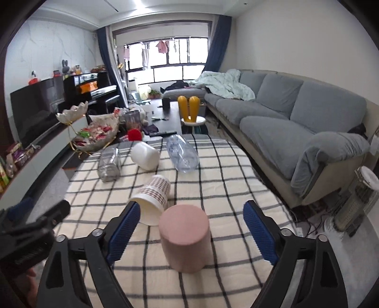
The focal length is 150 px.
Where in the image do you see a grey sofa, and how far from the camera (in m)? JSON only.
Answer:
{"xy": [296, 123], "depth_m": 1.061}

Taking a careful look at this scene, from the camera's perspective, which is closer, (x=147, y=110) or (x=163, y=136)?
(x=163, y=136)

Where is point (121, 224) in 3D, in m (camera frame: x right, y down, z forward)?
(-0.043, 0.037, 0.076)

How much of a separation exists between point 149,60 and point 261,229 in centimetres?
485.7

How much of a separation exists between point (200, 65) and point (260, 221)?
16.663 ft

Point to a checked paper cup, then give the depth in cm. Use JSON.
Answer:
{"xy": [152, 201], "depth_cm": 23.2}

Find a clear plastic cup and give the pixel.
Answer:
(182,154)

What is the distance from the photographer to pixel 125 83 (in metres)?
3.692

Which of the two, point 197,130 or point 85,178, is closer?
point 85,178

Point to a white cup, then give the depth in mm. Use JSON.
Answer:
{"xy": [145, 156], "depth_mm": 378}

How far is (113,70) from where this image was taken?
248.8 cm

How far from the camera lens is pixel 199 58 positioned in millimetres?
3832

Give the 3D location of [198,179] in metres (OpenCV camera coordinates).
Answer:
(0.016, 0.042, 0.375)

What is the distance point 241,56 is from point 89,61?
3.415 metres

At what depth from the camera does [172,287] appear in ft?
0.534

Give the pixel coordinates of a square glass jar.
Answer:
[109, 165]

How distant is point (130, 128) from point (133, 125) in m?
0.026

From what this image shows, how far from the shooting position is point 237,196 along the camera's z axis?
321 millimetres

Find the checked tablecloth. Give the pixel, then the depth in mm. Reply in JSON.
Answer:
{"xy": [232, 185], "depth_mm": 353}

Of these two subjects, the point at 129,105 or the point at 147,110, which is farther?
the point at 129,105

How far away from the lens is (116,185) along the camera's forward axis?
0.355 meters

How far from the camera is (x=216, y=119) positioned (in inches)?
88.43

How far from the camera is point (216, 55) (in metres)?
2.640
